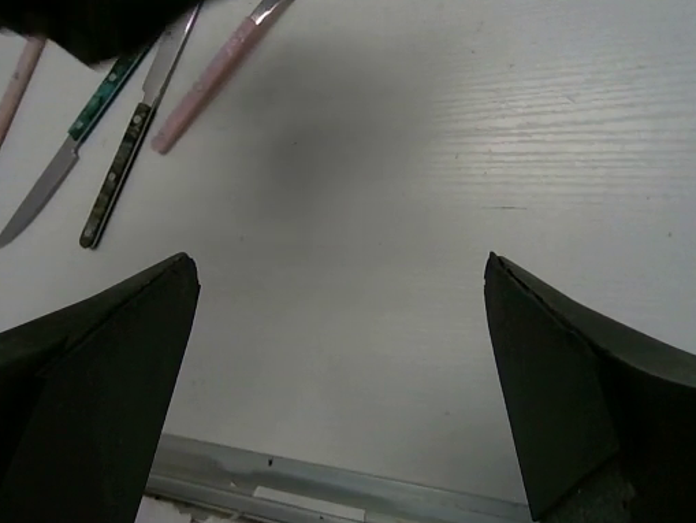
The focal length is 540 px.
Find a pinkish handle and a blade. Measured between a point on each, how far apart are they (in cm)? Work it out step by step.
Pinkish handle: pixel (245, 37), depth ≈ 36.1 cm
Blade: pixel (66, 159), depth ≈ 41.4 cm
Gap across the image ≈ 17.0 cm
Depth gap = 41.4 − 36.1 = 5.3 cm
Distance = √(gap across the image² + depth gap²) = √(17.0² + 5.3²) = 17.8 cm
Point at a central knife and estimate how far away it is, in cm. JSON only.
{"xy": [86, 122], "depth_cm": 40.3}
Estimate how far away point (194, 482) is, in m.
0.350
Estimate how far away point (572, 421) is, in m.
0.089
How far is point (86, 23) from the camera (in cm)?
17.4
